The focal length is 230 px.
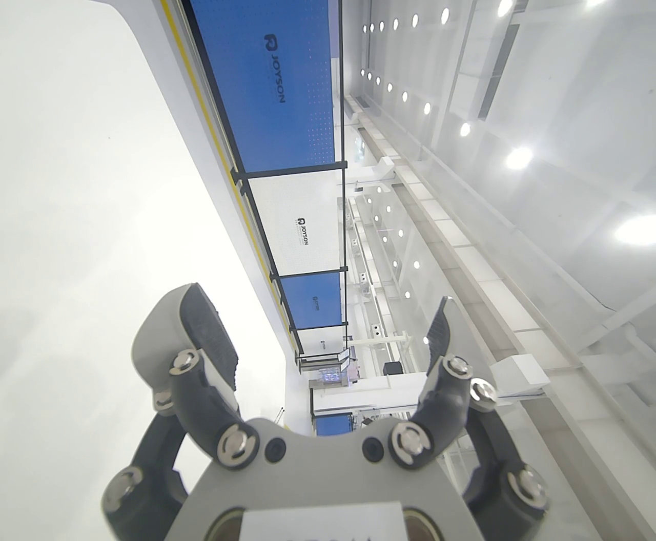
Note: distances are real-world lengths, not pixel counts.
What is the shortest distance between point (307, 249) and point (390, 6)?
6.593m

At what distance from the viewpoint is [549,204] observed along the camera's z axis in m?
2.707

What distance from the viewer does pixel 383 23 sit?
5.457m

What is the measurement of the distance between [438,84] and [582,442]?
5.359 metres

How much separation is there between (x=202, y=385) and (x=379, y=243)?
6129mm

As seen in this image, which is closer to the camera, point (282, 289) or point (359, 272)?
point (282, 289)

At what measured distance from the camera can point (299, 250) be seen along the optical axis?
226.2 centimetres

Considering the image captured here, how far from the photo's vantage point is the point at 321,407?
3.378 m

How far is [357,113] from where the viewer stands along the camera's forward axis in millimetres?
6459

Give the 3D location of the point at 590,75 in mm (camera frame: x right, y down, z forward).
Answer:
(2568, -1911, 2179)

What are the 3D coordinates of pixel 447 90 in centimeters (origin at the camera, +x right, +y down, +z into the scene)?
(215.5, -316.2, 390.5)

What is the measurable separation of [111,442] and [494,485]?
0.960 feet

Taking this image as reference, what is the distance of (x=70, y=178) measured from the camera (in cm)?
17.9

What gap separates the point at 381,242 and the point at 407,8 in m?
4.682

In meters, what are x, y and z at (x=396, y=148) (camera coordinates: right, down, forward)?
(1.883, -3.162, 5.679)

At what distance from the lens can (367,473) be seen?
0.185 feet

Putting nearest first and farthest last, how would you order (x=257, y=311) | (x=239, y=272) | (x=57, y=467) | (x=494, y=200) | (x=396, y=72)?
(x=57, y=467), (x=239, y=272), (x=257, y=311), (x=494, y=200), (x=396, y=72)

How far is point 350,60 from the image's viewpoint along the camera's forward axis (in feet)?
20.472

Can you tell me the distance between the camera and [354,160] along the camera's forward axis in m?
5.843

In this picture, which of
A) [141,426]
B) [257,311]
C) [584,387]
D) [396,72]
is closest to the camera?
[141,426]

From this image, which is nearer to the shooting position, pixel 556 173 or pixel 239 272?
pixel 239 272

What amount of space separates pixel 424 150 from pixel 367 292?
323.9cm

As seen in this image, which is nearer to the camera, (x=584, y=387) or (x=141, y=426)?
(x=141, y=426)
